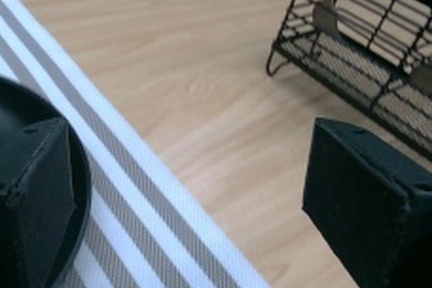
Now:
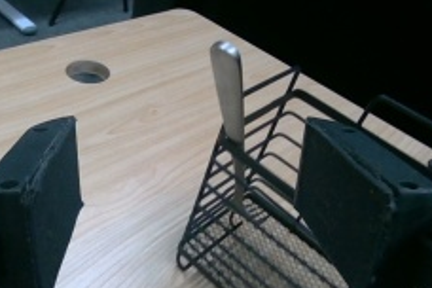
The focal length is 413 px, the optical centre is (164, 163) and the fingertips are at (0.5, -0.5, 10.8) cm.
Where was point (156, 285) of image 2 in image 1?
[249, 80]
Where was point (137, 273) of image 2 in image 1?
[235, 72]
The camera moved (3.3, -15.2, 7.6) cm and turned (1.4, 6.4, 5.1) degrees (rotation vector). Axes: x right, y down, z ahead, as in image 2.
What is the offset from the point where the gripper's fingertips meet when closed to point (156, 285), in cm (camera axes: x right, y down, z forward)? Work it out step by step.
In image 1: (249, 80)
Lens distortion: small
Without the rotation = (249, 80) rotated by (-1.4, -6.4, -5.1) degrees = (195, 87)
Disparity in y = 87 − 285 = -198 px
Pixels from centre = 87 − 163 = -76 px
Depth = (focal length × move down − pixels from centre × move ahead) ÷ disparity = (413 × (-15.2) − (-76) × 7.6) ÷ (-198) = (-6277.6 − (-577.6)) ÷ (-198) = -5700 ÷ (-198) = 28.8 cm
Right of the camera = (x − centre x) × depth ÷ focal length = (156 − 164) × 28.8 ÷ 413 = -0.6 cm
Down from the camera = (y − centre y) × depth ÷ focal length = (285 − 163) × 28.8 ÷ 413 = 8.5 cm
Offset = (right, down, depth) − fingertips = (-0.6, 8.5, 28.8) − (0.5, -0.5, 10.8) = (-1.1, 9.0, 18.0) cm
Would closing now pinch that exact spot? no
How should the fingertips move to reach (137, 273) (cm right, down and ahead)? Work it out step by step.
In image 1: (235, 72)
Lens distortion: small
Without the rotation = (235, 72) rotated by (-1.4, -6.4, -5.1) degrees = (180, 80)
Disparity in y = 80 − 273 = -193 px
Pixels from centre = 80 − 163 = -83 px
Depth = (focal length × move down − pixels from centre × move ahead) ÷ disparity = (413 × (-15.2) − (-83) × 7.6) ÷ (-193) = (-6277.6 − (-630.8)) ÷ (-193) = -5646.8 ÷ (-193) = 29.3 cm
Right of the camera = (x − centre x) × depth ÷ focal length = (137 − 164) × 29.3 ÷ 413 = -1.9 cm
Down from the camera = (y − centre y) × depth ÷ focal length = (273 − 163) × 29.3 ÷ 413 = 7.8 cm
Offset = (right, down, depth) − fingertips = (-1.9, 7.8, 29.3) − (0.5, -0.5, 10.8) = (-2.4, 8.3, 18.5) cm
Would closing now pinch that exact spot? no
